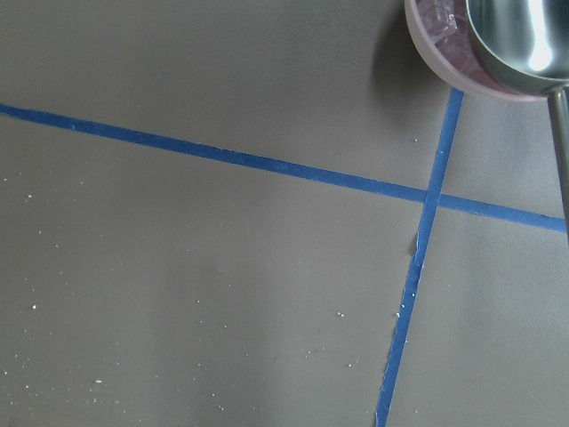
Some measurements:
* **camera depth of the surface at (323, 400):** 0.333 m
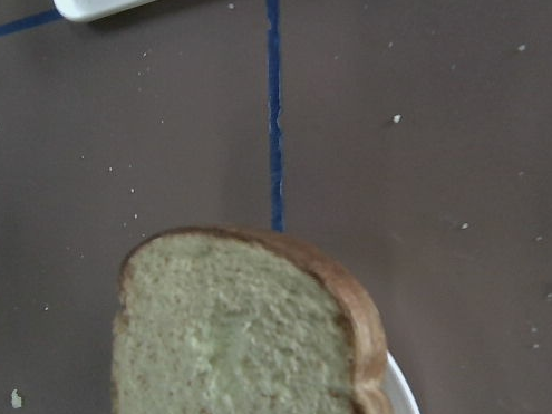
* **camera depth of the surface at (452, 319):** 0.274 m
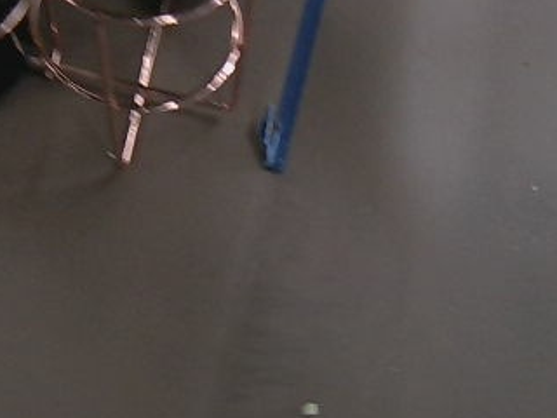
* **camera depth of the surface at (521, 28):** 0.455 m
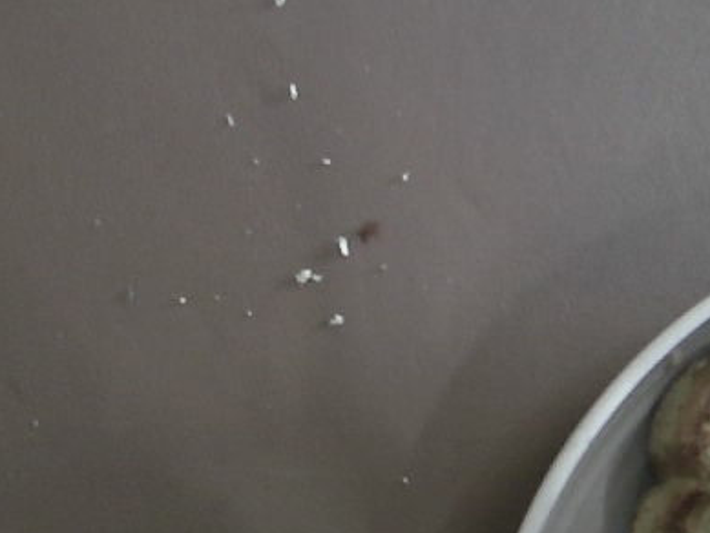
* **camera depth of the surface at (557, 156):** 0.184 m
